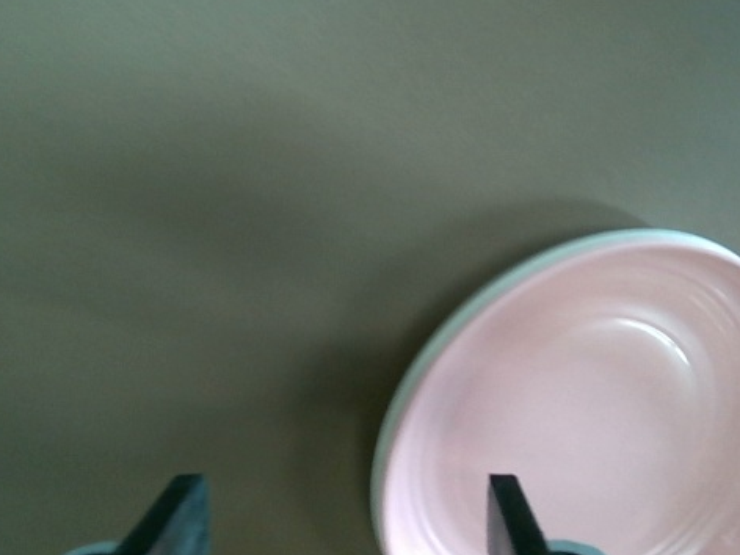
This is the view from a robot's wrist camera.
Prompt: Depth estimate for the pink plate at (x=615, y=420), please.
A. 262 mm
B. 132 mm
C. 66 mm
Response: A. 262 mm

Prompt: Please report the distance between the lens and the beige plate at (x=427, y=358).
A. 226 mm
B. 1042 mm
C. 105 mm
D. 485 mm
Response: A. 226 mm

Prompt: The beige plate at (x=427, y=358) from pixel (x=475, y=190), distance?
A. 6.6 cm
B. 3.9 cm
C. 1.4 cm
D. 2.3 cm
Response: A. 6.6 cm

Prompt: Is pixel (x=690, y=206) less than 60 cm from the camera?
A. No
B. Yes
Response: B. Yes

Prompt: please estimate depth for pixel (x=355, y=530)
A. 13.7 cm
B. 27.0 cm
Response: B. 27.0 cm

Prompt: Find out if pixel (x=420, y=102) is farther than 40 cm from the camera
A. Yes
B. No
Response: B. No

